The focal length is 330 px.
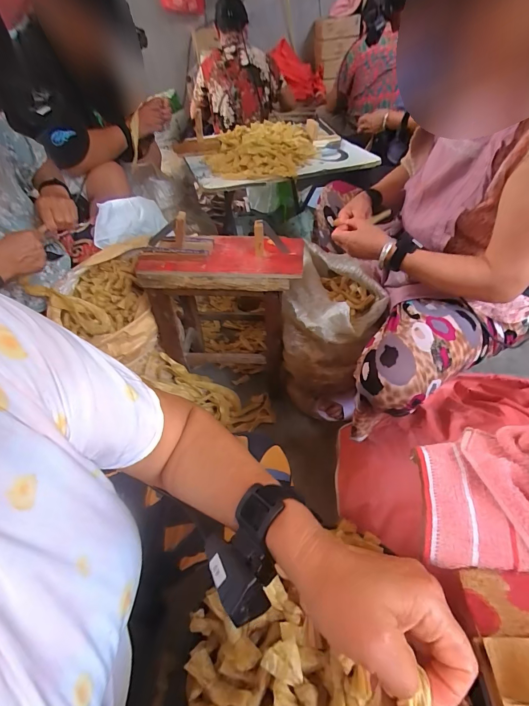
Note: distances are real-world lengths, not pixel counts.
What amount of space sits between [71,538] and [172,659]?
0.58m

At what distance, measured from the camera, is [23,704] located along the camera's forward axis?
189 mm

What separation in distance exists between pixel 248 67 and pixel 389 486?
1.59 metres

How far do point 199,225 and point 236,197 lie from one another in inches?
16.19

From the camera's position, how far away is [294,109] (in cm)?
165.8

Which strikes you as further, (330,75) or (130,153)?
(330,75)

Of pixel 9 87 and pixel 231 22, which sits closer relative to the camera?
pixel 9 87

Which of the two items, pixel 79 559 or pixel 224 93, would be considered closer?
pixel 79 559

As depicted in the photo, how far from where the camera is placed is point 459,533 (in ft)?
1.04

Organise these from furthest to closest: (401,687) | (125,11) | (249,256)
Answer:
1. (125,11)
2. (249,256)
3. (401,687)

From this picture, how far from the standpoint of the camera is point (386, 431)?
0.73m

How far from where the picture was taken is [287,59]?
1.92m

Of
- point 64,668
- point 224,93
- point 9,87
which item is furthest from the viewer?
point 224,93

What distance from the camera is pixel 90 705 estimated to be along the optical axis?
0.23m

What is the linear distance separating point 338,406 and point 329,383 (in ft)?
0.33

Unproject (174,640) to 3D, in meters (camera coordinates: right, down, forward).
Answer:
(-0.169, 0.541, 0.630)

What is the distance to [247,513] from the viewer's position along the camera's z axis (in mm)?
271

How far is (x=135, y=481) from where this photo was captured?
37.8 centimetres

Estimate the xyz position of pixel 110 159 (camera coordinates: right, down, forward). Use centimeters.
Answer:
(-45.2, -56.6, 97.8)

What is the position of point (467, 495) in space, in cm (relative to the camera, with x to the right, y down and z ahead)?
(21.0, 14.8, 34.6)

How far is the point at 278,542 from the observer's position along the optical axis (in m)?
0.24

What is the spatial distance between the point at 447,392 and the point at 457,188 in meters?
0.48

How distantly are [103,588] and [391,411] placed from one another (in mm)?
476
